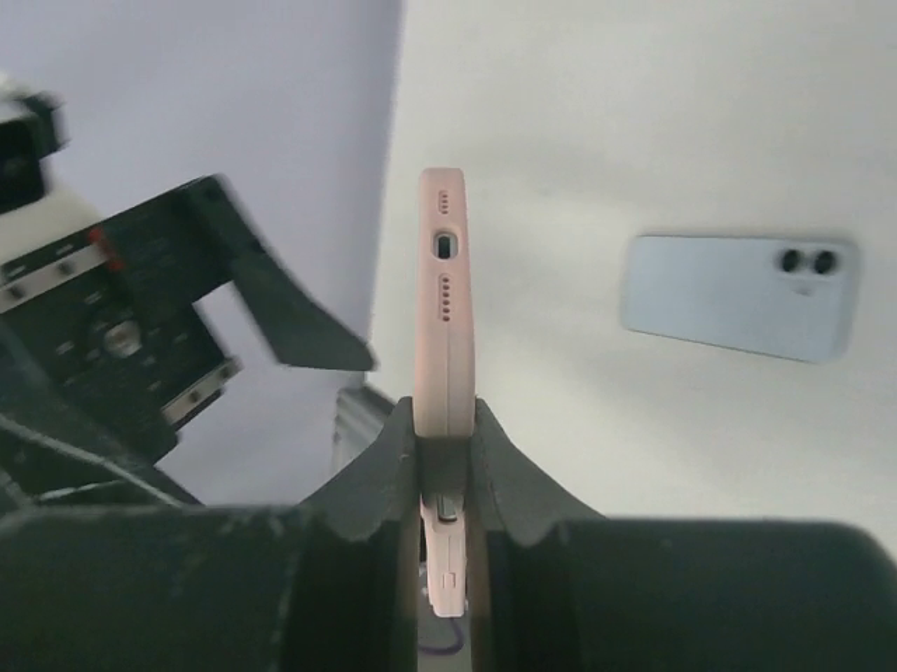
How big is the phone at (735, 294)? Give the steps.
Physical size ≈ 14.5 cm
Endpoints: (624, 286), (854, 303)
Size in the image = √((854 − 624)² + (303 − 286)²) = 231 px
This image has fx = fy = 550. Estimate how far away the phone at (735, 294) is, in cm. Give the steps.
Distance from the camera = focal length × physical size / size in the image = 550 × 14.5 / 231 = 34.5 cm
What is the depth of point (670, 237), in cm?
38.1
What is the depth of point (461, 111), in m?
0.57
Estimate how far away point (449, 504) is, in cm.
11.7
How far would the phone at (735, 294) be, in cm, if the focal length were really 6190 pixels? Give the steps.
Distance from the camera = focal length × physical size / size in the image = 6190 × 14.5 / 231 = 388.5 cm
